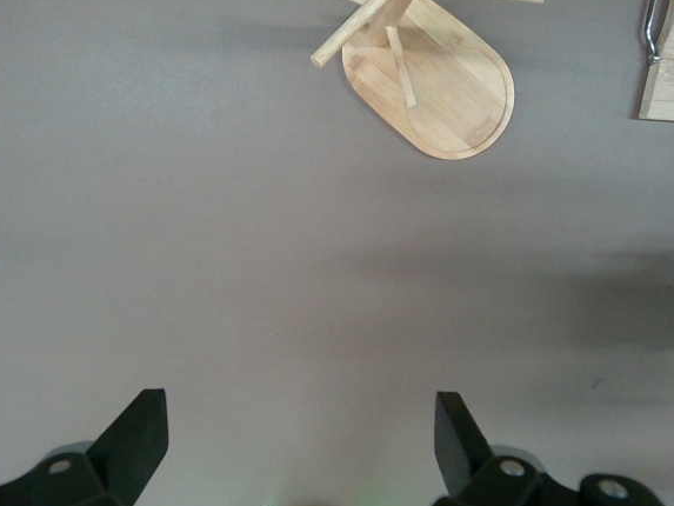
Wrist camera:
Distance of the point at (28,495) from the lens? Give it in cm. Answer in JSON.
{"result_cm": 9.8}
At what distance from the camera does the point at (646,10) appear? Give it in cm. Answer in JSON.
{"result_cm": 52.1}
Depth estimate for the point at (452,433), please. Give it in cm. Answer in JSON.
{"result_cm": 12.7}
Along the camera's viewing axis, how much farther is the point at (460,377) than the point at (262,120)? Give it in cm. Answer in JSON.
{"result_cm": 9.5}
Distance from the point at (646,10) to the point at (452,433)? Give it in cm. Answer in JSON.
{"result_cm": 60.6}
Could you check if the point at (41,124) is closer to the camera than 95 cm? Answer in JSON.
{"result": true}
